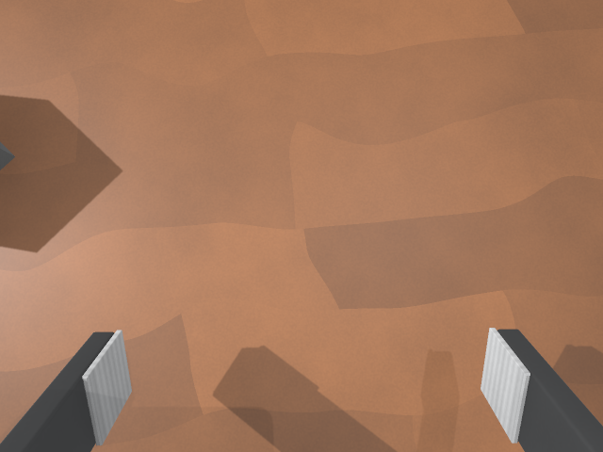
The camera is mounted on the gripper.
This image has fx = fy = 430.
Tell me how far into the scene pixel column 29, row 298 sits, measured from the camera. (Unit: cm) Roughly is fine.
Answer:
15 cm.
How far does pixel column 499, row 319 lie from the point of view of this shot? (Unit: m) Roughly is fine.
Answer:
0.15 m.
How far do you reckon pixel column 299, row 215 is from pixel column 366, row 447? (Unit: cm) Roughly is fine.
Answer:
8 cm.
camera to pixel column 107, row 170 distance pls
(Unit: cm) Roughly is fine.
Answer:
16 cm.
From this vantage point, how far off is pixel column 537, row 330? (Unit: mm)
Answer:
147 mm.
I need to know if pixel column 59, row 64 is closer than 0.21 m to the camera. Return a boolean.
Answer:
True
